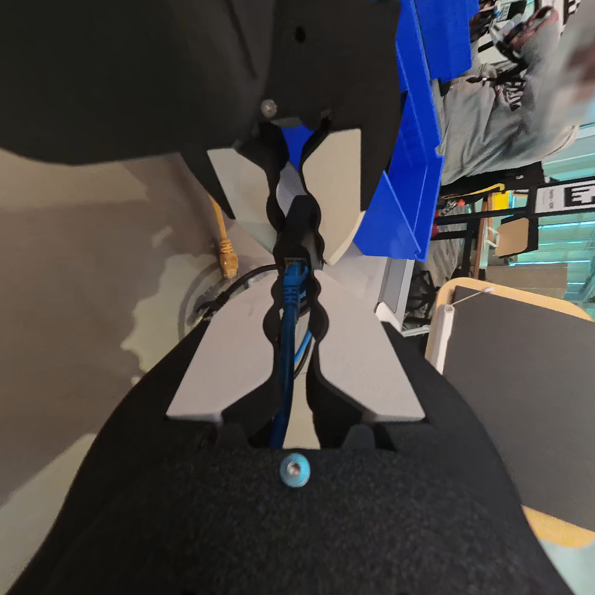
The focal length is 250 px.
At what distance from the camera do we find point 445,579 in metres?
0.038

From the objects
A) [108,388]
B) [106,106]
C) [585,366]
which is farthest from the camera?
[585,366]

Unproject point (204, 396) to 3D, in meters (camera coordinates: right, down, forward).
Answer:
(-0.025, 0.027, 0.067)

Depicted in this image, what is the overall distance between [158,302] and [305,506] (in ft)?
0.614

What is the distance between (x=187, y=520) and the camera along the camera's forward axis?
0.043m

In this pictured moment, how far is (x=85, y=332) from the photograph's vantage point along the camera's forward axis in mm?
161

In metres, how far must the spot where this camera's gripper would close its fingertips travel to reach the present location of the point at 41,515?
0.207

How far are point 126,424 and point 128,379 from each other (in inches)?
5.82

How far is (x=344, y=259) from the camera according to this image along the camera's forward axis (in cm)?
40.7

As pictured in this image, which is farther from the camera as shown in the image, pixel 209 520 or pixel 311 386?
pixel 311 386

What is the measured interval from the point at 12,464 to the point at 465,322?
1.673 ft

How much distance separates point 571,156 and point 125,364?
7.181 metres

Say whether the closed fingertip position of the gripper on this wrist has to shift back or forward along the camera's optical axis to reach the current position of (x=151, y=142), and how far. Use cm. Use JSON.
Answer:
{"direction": "back", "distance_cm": 10.9}

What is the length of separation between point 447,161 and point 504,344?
105.5 cm

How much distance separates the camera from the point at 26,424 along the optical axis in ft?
0.469

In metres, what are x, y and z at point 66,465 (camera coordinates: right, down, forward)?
(-0.146, 0.106, 0.157)

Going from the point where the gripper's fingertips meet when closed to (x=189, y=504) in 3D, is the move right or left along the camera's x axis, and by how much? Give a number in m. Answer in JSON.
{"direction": "left", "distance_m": 0.018}

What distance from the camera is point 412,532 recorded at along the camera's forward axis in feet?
0.137

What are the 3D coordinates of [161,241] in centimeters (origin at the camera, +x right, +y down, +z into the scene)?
(-10.5, -4.3, 19.2)

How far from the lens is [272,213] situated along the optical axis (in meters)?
0.143

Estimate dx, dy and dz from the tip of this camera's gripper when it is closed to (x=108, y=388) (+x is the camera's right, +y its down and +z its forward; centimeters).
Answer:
(-12.9, 7.3, 2.8)

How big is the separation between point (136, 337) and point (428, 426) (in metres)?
0.194

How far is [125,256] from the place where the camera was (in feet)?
0.574

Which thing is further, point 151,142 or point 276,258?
point 276,258

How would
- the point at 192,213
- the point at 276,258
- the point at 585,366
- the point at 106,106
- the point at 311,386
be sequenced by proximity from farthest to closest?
the point at 585,366 → the point at 192,213 → the point at 276,258 → the point at 311,386 → the point at 106,106

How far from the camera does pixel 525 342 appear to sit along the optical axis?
0.391 meters

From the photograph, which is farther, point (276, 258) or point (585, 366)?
point (585, 366)
